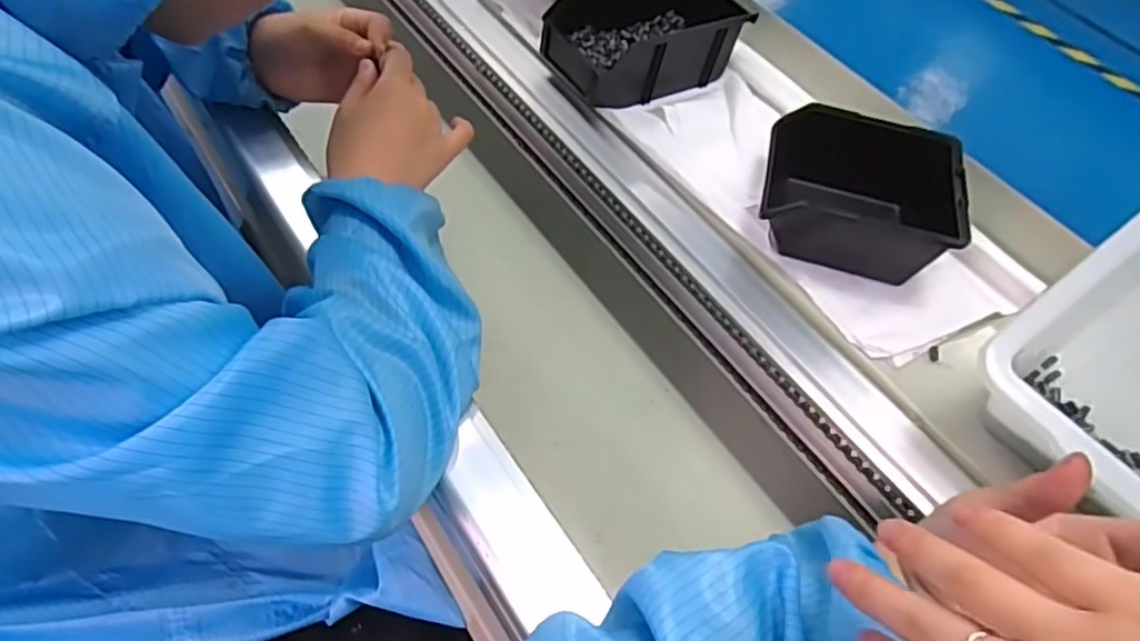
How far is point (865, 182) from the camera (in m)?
0.50
